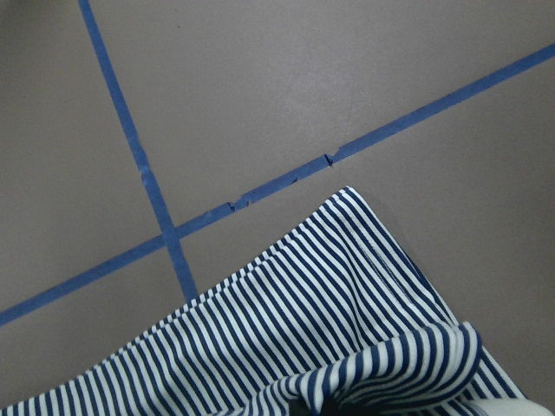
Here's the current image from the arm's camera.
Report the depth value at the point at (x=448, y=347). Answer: 20.4cm
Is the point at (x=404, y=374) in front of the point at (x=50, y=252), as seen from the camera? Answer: yes
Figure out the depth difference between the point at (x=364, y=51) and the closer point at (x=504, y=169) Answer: 5.3cm
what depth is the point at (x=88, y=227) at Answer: 29.8cm
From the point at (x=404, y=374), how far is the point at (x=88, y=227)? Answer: 23.7cm
